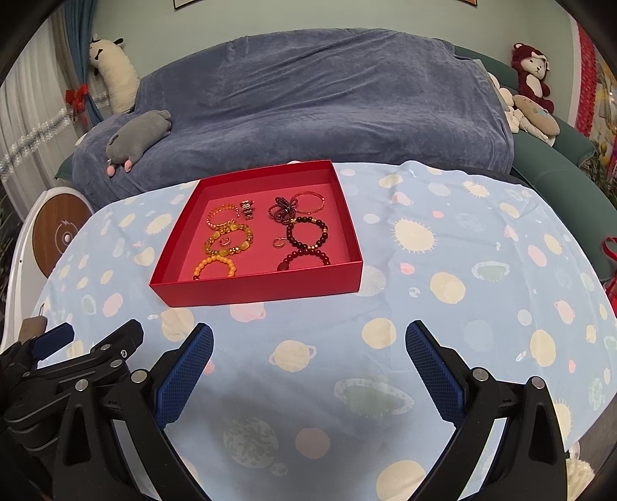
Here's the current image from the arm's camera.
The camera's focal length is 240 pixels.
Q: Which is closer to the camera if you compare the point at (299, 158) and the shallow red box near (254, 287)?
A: the shallow red box near (254, 287)
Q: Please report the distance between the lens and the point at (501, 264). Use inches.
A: 10.2 inches
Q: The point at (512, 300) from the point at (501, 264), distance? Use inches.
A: 2.4 inches
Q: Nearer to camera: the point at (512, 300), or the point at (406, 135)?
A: the point at (512, 300)
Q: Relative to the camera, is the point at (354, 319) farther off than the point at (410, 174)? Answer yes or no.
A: no
